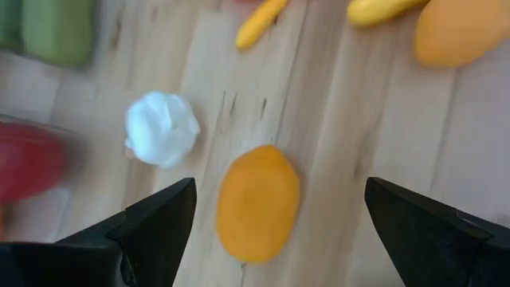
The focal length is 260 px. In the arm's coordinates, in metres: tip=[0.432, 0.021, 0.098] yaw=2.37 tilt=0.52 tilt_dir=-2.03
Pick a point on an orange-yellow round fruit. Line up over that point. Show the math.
Orange-yellow round fruit: pixel (259, 192)
Where the gripper would land: (289, 188)
Offset right in the picture ≈ -0.018 m
Offset up in the picture ≈ -0.003 m
Picture right, in the arm's axes = (cos(yaw), sin(yaw)) = (cos(2.37), sin(2.37)) = (-0.717, 0.697)
Picture up, in the arm's axes = (-sin(yaw), cos(yaw)) = (-0.697, -0.717)
Move = offset right × picture right + offset up × picture up = -0.018 × (-0.717, 0.697) + (-0.003) × (-0.697, -0.717) = (0.015, -0.010) m
New position = tip + move = (0.432, 0.021) + (0.015, -0.010) = (0.447, 0.011) m
Length of the move = √(0.015² + (-0.010)²) = 0.018 m
Lined up before the move (within 0.02 m)? 0.018 < 0.02, so yes
